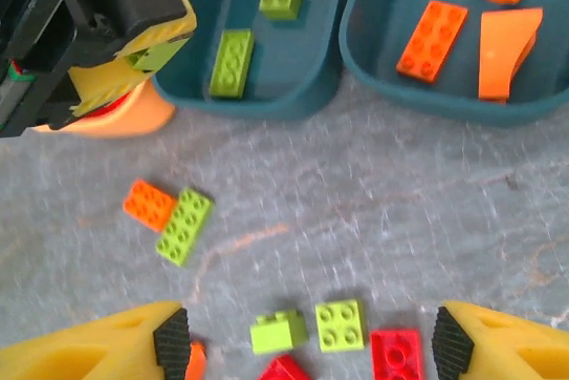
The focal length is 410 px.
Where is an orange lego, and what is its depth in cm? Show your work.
Pixel: (427, 50)
Edges: (414, 77), (449, 4)
Size in pixels = sqrt((449 - 414)^2 + (77 - 4)^2) = 81 px
Actual size: about 6.5 cm
Depth = focal length * actual size / size in pixels = 410 * 6.5 / 81 = 32.9 cm
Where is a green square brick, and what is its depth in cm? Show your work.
Pixel: (341, 321)
Edges: (338, 301), (344, 350)
Size in pixels = sqrt((344 - 338)^2 + (350 - 301)^2) = 49 px
Actual size: about 3.3 cm
Depth = focal length * actual size / size in pixels = 410 * 3.3 / 49 = 27.6 cm
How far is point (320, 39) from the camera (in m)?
0.370
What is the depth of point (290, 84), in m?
0.370
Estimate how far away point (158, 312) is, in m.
0.082
